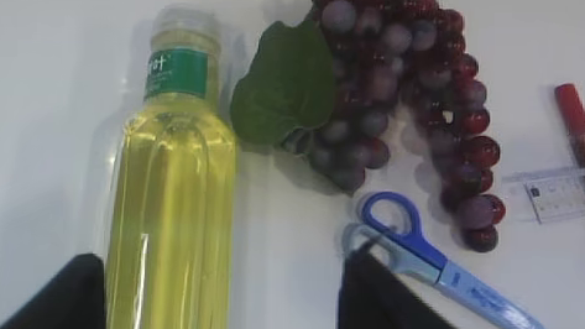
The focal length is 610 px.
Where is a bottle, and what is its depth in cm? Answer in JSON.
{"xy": [168, 259], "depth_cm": 27.7}
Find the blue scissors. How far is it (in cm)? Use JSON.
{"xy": [413, 256], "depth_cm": 34.8}
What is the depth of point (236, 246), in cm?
34.3
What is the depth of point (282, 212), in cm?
35.4
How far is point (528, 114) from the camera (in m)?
0.404
